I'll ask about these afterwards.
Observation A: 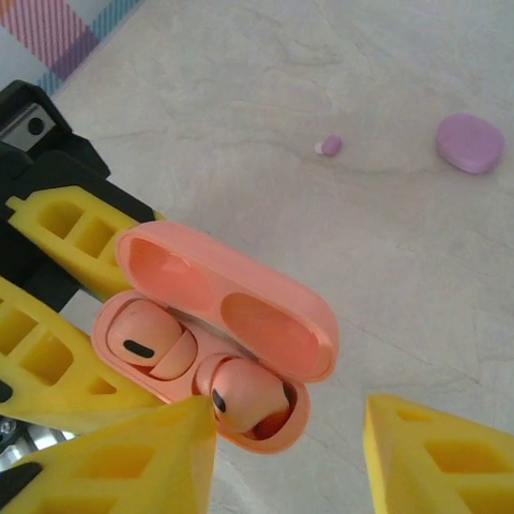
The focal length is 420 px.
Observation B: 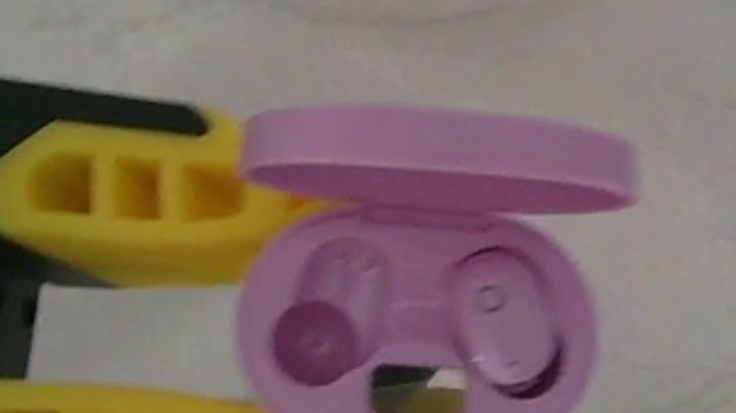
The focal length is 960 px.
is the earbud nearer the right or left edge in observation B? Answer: Right.
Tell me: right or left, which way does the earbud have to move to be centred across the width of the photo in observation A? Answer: Right.
